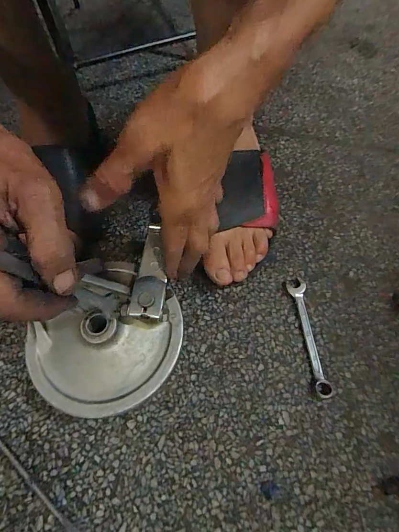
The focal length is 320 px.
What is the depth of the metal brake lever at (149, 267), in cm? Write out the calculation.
Edges: (159, 226), (142, 318)
Actual span parallel to the image plane ≈ 7.8 cm
Apparent span = √((159 − 142)² + (318 − 226)²) = 94 px
Distance from the camera = focal length × actual span ÷ apparent span = 320 × 7.8 ÷ 94 = 26.6 cm
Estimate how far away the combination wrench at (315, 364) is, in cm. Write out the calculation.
Edges: (294, 282), (328, 399)
Actual span parallel to the image plane ≈ 12.0 cm
Apparent span = √((328 − 294)² + (399 − 282)²) = 122 px
Distance from the camera = focal length × actual span ÷ apparent span = 320 × 12.0 ÷ 122 = 31.5 cm
